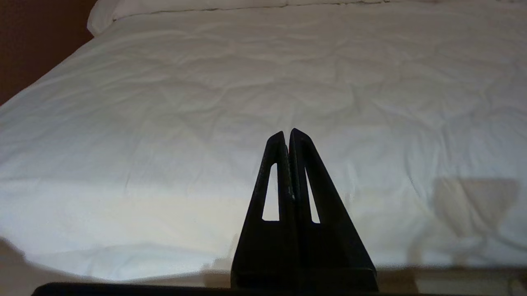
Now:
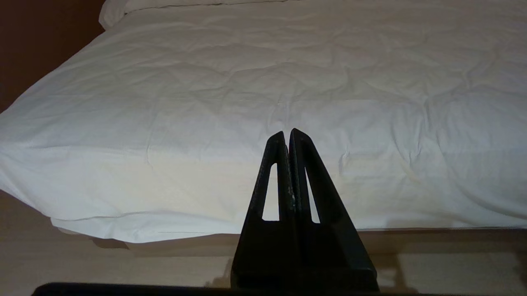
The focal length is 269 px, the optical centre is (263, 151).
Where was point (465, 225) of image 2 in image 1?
[484, 263]
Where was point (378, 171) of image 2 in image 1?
[390, 208]
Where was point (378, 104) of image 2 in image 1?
[389, 130]
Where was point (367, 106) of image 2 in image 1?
[377, 133]
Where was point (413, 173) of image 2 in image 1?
[429, 210]
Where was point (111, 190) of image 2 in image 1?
[88, 225]
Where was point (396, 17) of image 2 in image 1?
[403, 25]
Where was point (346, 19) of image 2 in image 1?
[349, 27]
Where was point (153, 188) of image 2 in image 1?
[135, 224]
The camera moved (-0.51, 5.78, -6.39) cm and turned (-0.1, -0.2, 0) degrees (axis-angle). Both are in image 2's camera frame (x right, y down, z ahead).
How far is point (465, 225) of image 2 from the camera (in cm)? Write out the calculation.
Match in image 1: (484, 263)
Lens distortion: small
Corrected for the turn = (484, 263) rotated by (0.1, 0.2, 0) degrees = (485, 263)
Disparity in y = 263 - 225 = 38 px
Pixels from centre = 263 - 151 = 112 px
Depth = (focal length · move down - pixels from centre · move ahead) / disparity = (269 · 5.78 - 112 · (-6.39)) / 38 = (1554.82 - (-715.68)) / 38 = 2270.5 / 38 = 59.8 cm
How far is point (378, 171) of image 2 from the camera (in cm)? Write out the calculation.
Match in image 1: (390, 208)
Lens distortion: small
Corrected for the turn = (390, 208) rotated by (0.1, 0.2, 0) degrees = (391, 208)
Disparity in y = 208 - 171 = 37 px
Pixels from centre = 208 - 151 = 57 px
Depth = (focal length · move down - pixels from centre · move ahead) / disparity = (269 · 5.78 - 57 · (-6.39)) / 37 = (1554.82 - (-364.23)) / 37 = 1919.05 / 37 = 51.9 cm
